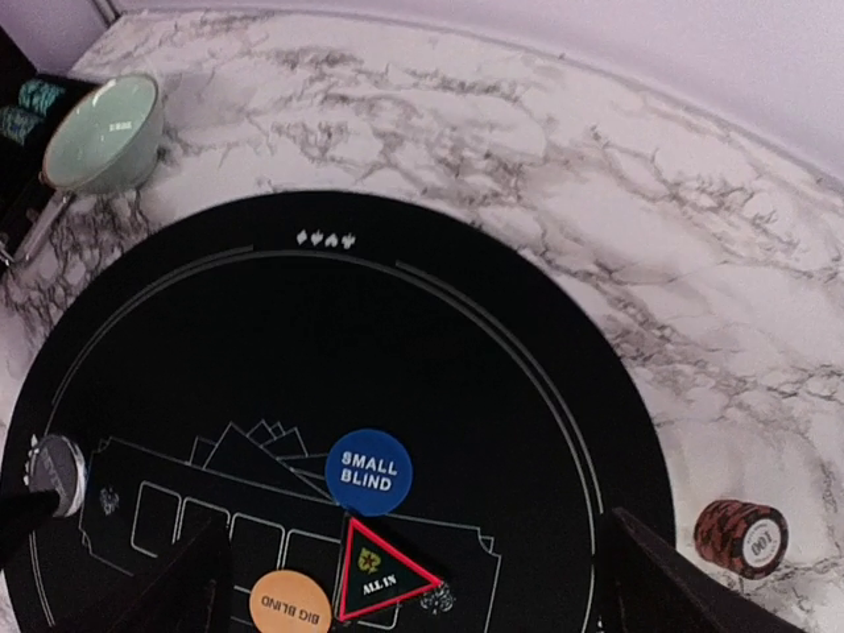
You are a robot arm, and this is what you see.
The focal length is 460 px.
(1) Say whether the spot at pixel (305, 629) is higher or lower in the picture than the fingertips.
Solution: Lower.
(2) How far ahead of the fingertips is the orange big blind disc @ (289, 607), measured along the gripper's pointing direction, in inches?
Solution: Approx. 2 inches.
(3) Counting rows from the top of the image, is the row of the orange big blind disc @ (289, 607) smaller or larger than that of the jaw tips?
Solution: Larger.
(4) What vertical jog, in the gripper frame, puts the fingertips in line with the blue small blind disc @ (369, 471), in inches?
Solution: 4 inches down.
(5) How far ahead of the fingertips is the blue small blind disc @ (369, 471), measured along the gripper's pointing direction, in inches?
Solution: Approx. 5 inches.
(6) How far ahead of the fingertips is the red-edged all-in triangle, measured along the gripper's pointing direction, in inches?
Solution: Approx. 3 inches.
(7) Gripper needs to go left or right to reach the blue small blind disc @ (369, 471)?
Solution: Left.
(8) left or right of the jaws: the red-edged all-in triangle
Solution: Left.
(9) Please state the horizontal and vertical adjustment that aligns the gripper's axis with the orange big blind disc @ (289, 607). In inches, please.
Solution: 3 inches left, 6 inches down.
